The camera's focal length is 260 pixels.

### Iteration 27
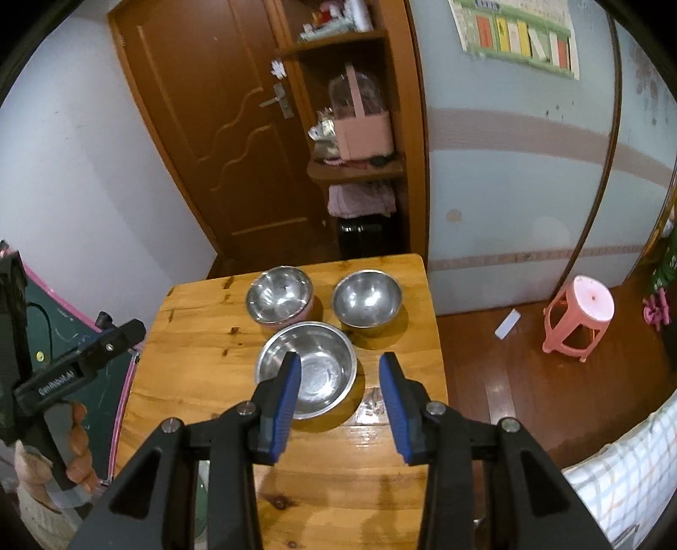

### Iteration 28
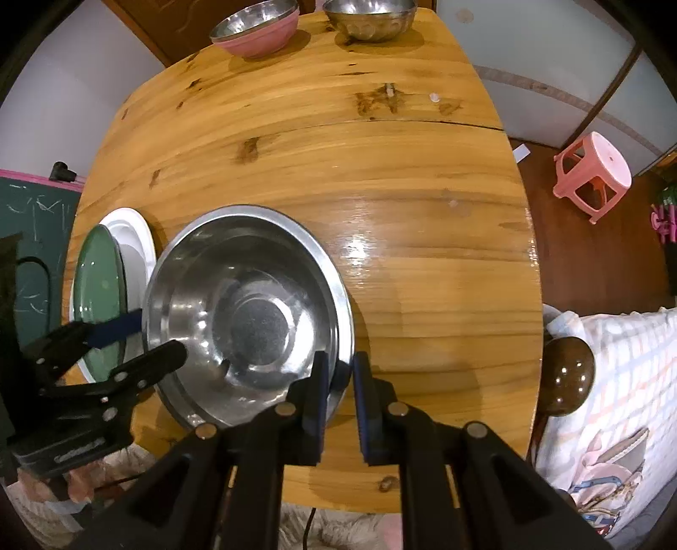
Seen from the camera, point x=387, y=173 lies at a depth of 18 centimeters.
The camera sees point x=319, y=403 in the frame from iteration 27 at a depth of 36 centimeters.
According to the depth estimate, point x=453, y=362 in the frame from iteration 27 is 101 centimeters from the camera.
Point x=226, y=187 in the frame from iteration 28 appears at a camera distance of 21 centimeters.
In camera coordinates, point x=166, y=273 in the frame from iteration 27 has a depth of 121 centimeters.
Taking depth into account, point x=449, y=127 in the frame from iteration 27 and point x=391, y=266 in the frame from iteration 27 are 40 centimeters apart.
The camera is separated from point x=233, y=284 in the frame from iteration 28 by 18 centimeters.
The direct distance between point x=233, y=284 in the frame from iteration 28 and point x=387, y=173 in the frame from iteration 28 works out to 14 centimeters.
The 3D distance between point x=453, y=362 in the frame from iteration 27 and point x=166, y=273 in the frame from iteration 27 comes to 153 centimeters.
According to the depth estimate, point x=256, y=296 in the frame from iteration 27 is 45 centimeters from the camera.
